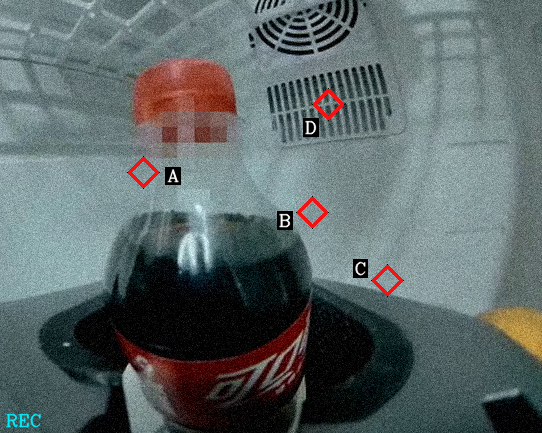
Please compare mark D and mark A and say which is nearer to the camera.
mark D
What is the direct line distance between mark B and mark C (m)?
0.08
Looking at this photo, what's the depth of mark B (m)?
0.16
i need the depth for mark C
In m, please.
0.15
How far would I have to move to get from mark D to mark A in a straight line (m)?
0.18
